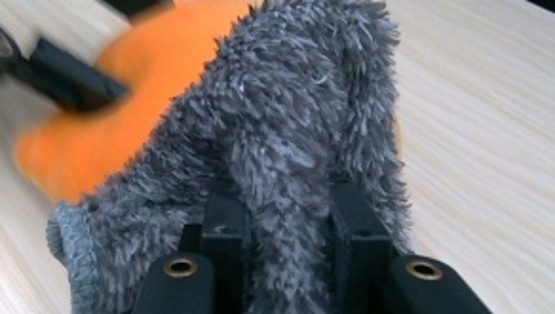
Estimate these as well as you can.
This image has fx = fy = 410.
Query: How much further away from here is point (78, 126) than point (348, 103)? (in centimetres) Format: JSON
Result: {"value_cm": 5.8}
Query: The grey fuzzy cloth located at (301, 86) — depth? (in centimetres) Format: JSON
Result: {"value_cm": 8.9}
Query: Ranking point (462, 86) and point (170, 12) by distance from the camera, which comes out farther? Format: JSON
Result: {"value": "point (462, 86)"}
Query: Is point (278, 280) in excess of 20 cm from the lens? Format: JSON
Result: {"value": false}
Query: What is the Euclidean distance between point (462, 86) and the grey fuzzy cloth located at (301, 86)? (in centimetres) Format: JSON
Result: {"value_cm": 26.8}
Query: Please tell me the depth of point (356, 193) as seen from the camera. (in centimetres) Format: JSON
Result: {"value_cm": 8.9}
